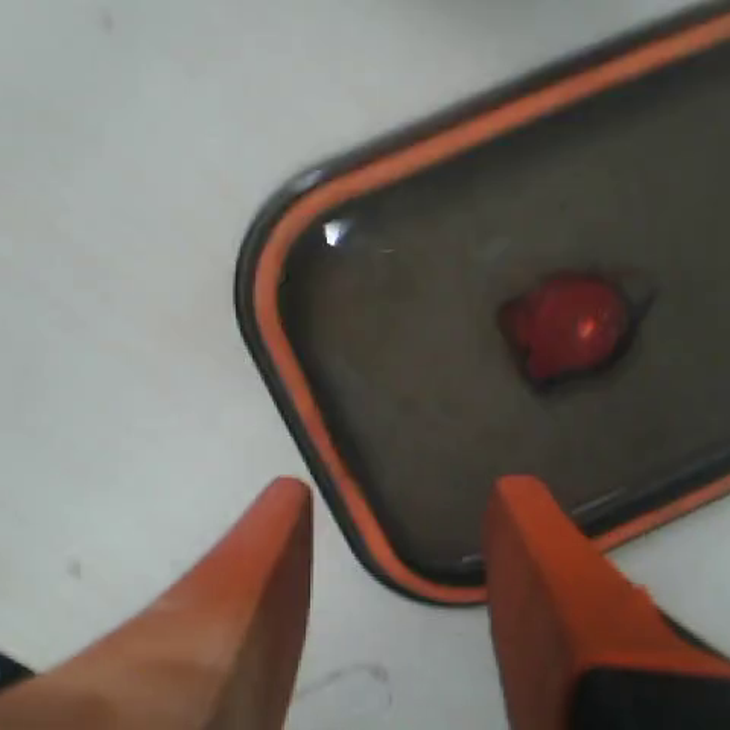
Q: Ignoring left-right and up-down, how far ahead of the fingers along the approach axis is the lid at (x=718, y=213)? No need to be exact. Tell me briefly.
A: That'd be 5 inches.
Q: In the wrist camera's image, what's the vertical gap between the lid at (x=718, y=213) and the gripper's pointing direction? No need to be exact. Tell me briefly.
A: Approximately 1 inch up.
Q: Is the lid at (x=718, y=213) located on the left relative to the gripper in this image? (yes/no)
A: No.
